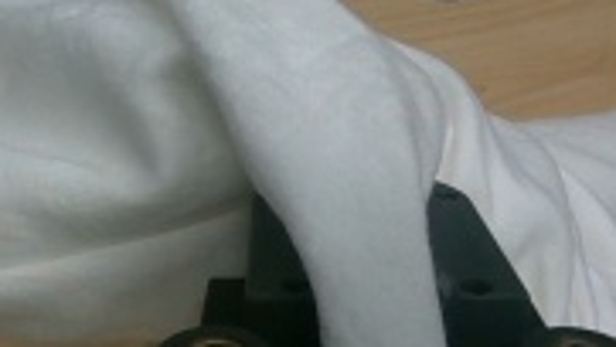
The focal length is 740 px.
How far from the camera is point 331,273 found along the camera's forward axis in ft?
0.267

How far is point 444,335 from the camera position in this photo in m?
0.079

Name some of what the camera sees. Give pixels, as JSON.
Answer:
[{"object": "white towel", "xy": [127, 127]}]

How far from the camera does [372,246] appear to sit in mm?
82

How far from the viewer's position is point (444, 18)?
17.75 inches

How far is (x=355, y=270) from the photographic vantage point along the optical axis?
3.20 inches

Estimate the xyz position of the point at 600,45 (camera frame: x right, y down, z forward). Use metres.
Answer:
(0.176, -0.076, 0.453)

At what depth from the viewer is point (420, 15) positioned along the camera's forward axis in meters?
0.451

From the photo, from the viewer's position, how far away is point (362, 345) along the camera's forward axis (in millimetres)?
79

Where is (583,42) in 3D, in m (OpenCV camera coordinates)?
(0.165, -0.078, 0.453)

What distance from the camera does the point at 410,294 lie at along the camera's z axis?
0.263 feet

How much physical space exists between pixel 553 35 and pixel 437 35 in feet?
0.245
